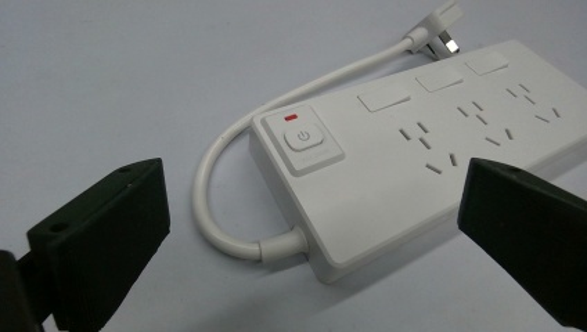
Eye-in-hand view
(1) x, y, z in millimetres of the white rectangular plastic power strip relative to the camera (x right, y down, z forward)?
Solution: (35, -7, 150)
(2) Taking the camera as the origin, where is the power button? Express it as x, y, z in millimetres along x right, y down, z forward.
Solution: (6, -15, 148)
